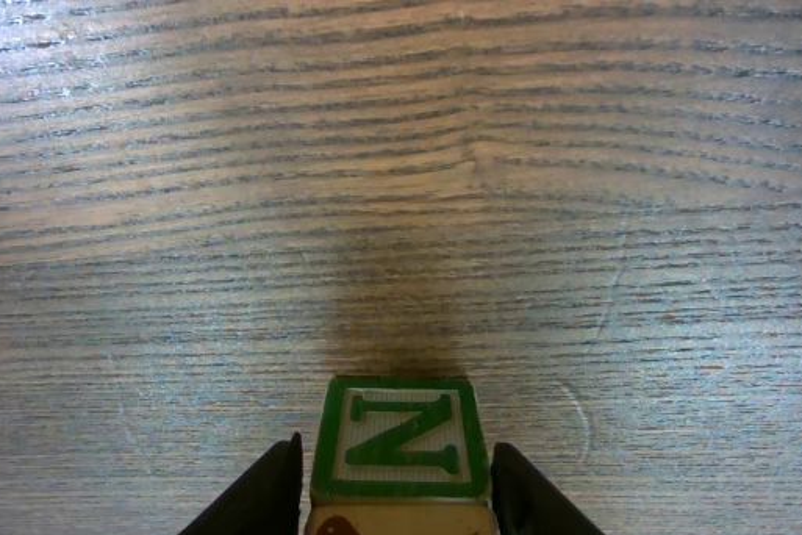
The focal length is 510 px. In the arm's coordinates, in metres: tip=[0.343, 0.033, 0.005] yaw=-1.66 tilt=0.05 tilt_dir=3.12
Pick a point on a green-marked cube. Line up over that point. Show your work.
Green-marked cube: at (402, 451)
Spot straight below the gripper: (394, 406)
Error right in the picture: about 0.001 m
Error up in the picture: about 0.012 m (as if seen from straight overhead; perspective puts the point's pixel below the landing spot)
Picture right, in the arm's axes = (cos(yaw), sin(yaw)) = (cos(-1.66), sin(-1.66)) = (-0.089, -0.996)
Picture up, in the arm's axes = (-sin(yaw), cos(yaw)) = (0.996, -0.089)
Move = error right * picture right + error up * picture up = 0.001 * (-0.089, -0.996) + 0.012 * (0.996, -0.089) = (0.012, -0.002) m
New position = tip + move = (0.343, 0.033) + (0.012, -0.002) = (0.355, 0.031) m
Distance to move = sqrt(0.012^2 + (-0.002)^2) = 0.012 m
Lined up before the move (within 0.02 m)? 0.012 < 0.02, so yes
